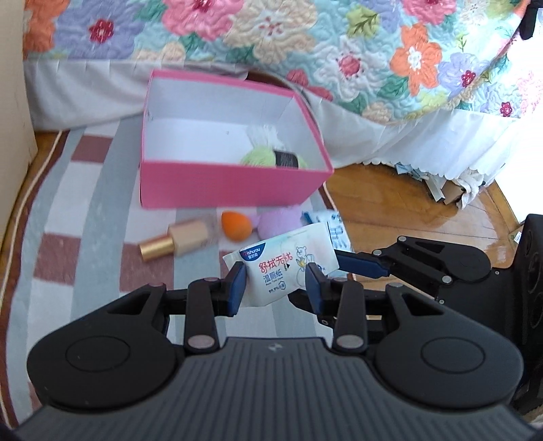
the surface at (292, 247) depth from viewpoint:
171 millimetres
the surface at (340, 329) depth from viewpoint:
66 millimetres
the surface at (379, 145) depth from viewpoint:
553 millimetres
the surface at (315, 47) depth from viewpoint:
384 millimetres
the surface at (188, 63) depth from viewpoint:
416 millimetres
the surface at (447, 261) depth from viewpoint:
156 millimetres
